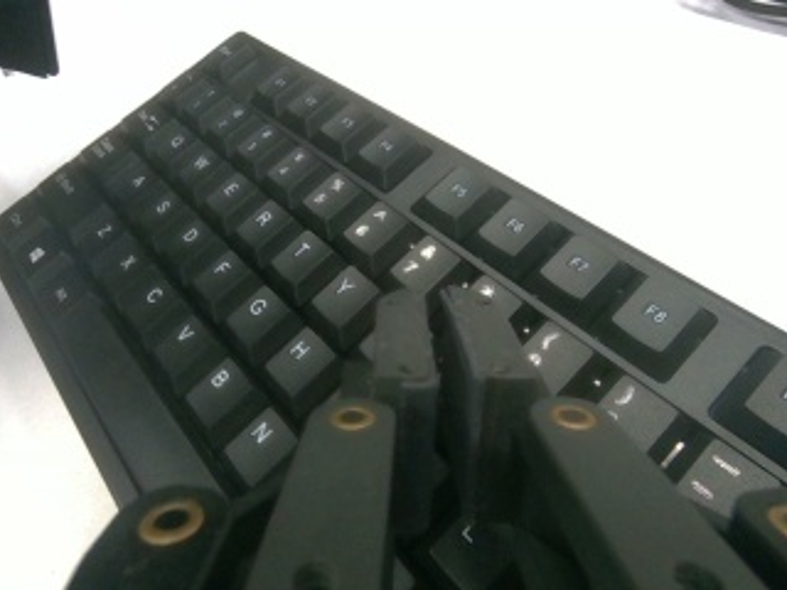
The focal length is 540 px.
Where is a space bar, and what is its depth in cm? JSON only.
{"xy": [158, 460], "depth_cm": 12.6}
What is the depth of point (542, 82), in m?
0.190
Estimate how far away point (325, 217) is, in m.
0.148
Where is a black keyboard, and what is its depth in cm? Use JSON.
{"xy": [200, 256], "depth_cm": 15.5}
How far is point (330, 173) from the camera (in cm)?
15.9
